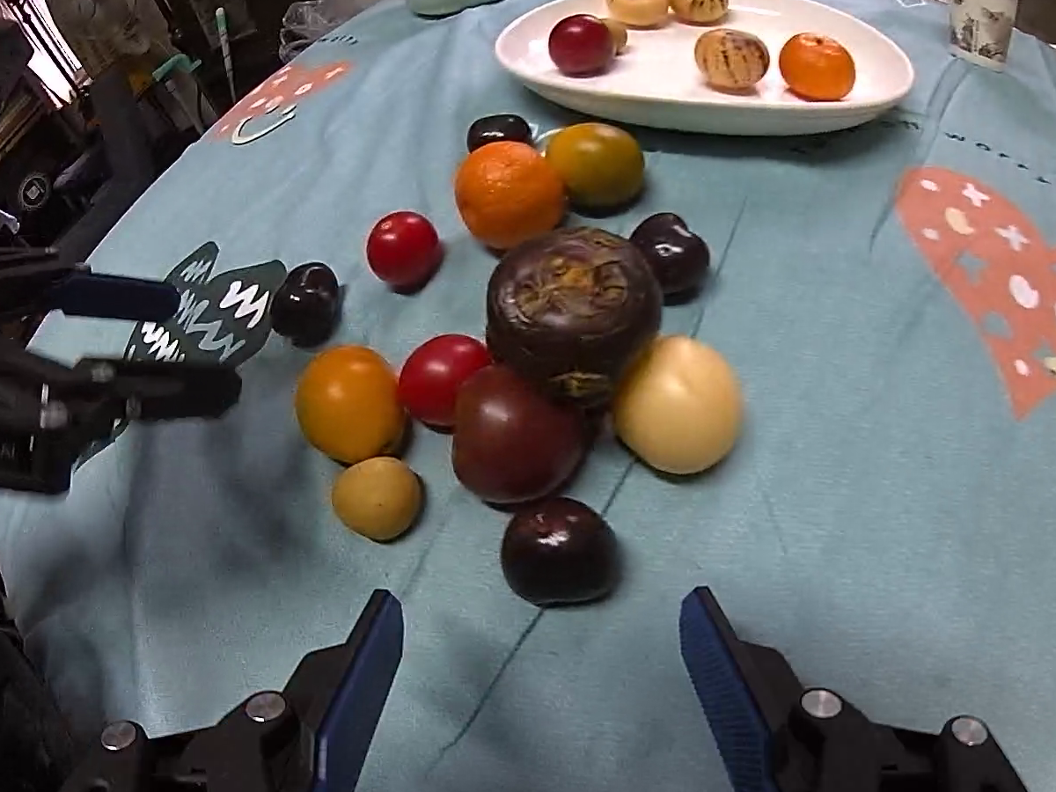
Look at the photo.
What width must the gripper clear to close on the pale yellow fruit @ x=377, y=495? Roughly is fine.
26 mm

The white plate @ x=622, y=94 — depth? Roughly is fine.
194 mm

